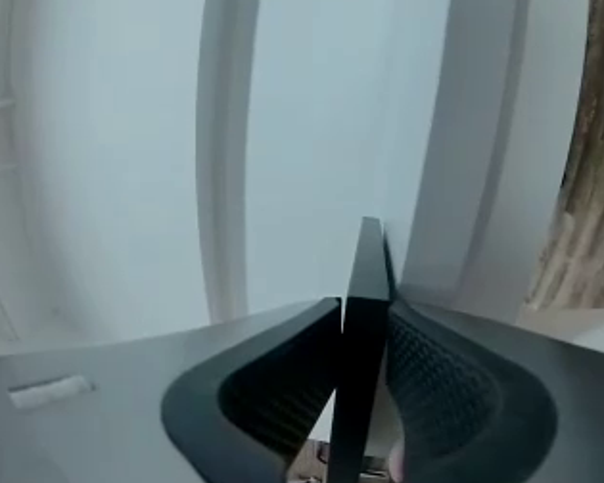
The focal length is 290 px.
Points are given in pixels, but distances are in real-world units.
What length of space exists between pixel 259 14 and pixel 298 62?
236 mm

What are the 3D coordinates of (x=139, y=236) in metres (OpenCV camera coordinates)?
(-0.800, 0.004, 1.414)

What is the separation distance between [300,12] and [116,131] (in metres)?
0.925

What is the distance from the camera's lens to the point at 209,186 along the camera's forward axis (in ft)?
3.973

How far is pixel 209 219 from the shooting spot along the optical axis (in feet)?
4.223

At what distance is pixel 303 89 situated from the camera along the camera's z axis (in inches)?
37.56

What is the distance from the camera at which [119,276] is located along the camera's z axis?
64.71 inches

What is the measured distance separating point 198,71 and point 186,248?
764 mm

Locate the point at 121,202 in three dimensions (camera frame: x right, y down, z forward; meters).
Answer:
(-0.867, -0.149, 1.339)

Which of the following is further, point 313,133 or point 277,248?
point 277,248

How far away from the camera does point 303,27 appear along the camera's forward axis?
83.7 cm

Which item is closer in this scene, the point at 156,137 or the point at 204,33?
the point at 204,33

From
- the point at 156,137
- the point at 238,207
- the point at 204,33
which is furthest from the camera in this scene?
the point at 238,207

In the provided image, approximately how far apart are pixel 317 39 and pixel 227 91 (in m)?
0.410

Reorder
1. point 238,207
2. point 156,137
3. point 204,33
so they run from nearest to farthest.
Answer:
point 204,33, point 156,137, point 238,207

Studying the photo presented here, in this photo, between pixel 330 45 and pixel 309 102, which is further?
pixel 309 102

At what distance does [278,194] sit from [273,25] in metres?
0.660

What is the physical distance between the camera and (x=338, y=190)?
112.5 centimetres

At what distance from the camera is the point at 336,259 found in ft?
4.273

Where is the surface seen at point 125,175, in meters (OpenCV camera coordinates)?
(-0.808, -0.258, 1.249)

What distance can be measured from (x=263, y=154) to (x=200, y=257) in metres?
0.559

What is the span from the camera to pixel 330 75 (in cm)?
90.0

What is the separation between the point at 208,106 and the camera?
101.2 centimetres
